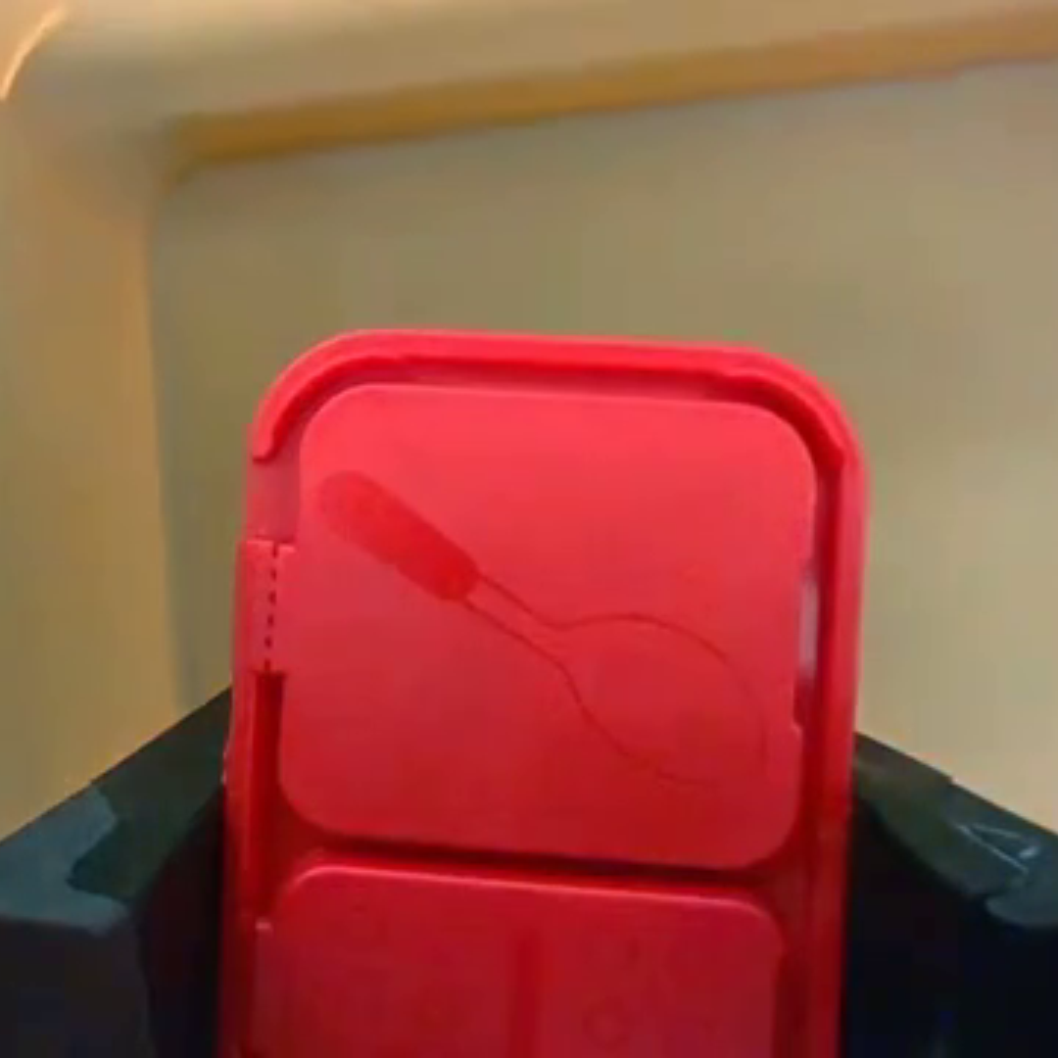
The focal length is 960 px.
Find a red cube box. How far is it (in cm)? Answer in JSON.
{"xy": [542, 692], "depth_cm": 7.1}
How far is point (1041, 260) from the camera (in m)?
0.159
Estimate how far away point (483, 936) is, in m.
0.070
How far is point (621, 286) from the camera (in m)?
0.165
